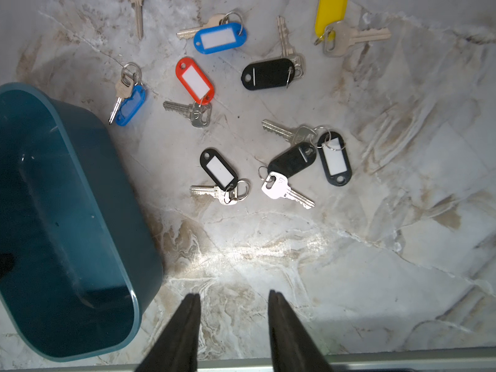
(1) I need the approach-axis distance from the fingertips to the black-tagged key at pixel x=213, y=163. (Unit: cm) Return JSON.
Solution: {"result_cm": 13.8}
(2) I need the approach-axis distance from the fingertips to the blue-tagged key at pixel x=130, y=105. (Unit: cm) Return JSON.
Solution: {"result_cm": 17.1}
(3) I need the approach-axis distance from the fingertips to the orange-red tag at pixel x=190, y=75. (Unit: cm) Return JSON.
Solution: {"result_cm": 16.5}
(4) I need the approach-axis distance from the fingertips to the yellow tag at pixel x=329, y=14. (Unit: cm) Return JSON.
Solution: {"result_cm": 15.4}
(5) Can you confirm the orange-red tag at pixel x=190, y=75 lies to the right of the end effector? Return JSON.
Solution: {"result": false}
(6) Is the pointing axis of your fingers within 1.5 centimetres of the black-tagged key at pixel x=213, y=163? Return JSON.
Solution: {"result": false}
